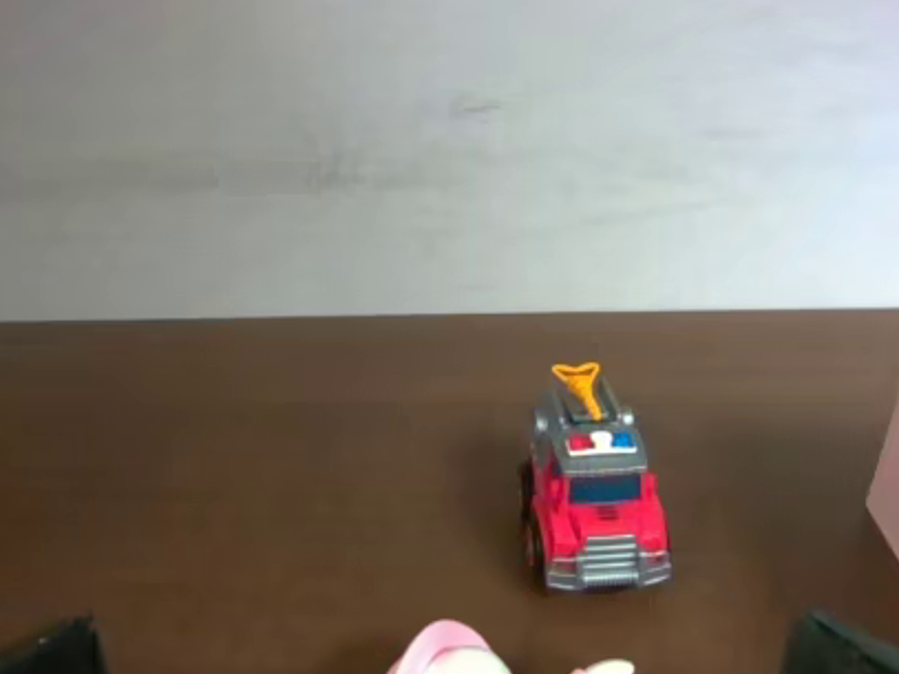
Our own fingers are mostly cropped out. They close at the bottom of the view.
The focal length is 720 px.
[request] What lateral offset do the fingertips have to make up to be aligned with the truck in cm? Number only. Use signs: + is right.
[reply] 6.5
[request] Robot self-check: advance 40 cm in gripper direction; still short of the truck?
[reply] no
